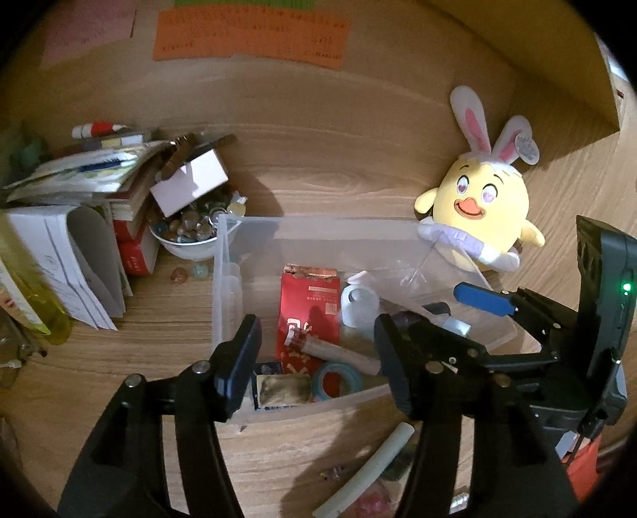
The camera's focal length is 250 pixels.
[request] Would you say the spot at pixel (310,263) is behind the brown cylinder seen at (338,352), depth-wise, from the camera's view? True or false?
[reply] True.
[request] What's the distance between the brown cylinder seen at (338,352) and the small box seen at (191,181), in m?
[reply] 0.196 m.
[request] How far into the scene is the white tape roll seen at (358,305), counting from the camera, in m?
[reply] 0.225 m.
[request] How far off is the red packet seen at (308,303) from whoever took this picture, in m?
[reply] 0.215 m.
[request] In the actual world, the white tape roll seen at (358,305) is how far from the red packet seen at (308,303), in m?
[reply] 0.048 m.
[request] What distance separates the small box seen at (191,181) from the camera, in m?
[reply] 0.193 m.
[request] Camera distance of the spot at pixel (253,265), in m?
[reply] 0.241 m.
